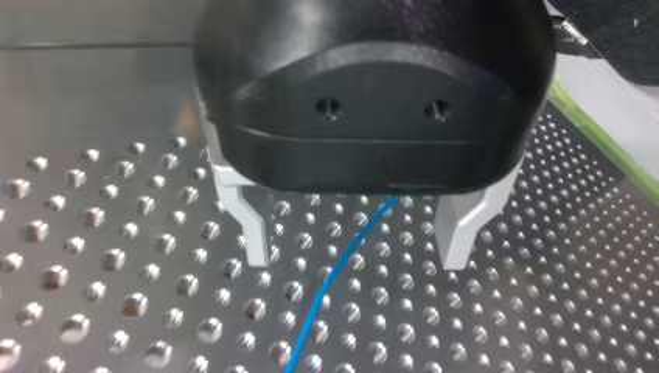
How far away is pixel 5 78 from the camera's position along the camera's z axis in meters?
0.23

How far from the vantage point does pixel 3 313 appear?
181 mm

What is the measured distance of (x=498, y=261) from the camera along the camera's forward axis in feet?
1.13

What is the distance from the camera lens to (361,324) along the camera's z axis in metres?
0.26
